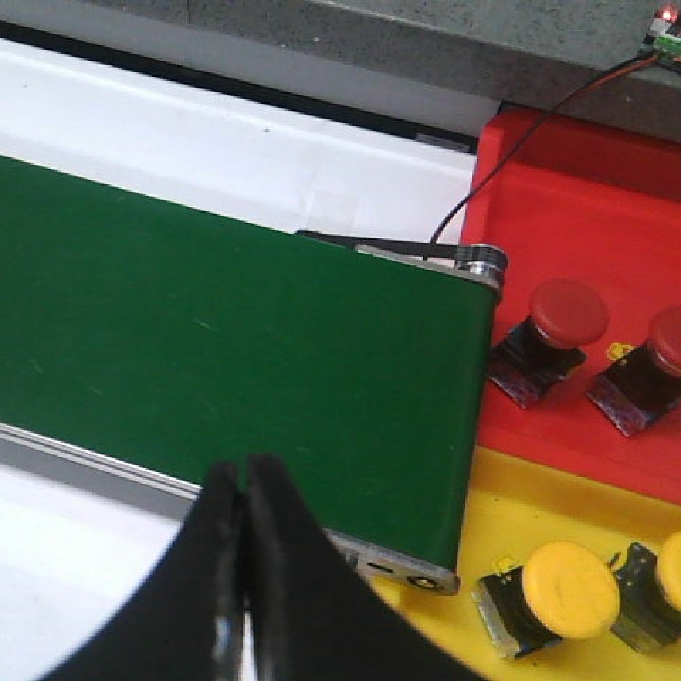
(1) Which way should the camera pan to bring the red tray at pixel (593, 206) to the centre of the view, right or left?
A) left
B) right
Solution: B) right
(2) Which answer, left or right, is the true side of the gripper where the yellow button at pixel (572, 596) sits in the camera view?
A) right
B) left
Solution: A) right
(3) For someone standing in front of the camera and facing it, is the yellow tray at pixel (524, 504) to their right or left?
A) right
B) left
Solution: B) left
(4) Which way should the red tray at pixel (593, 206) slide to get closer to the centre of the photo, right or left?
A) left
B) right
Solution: A) left
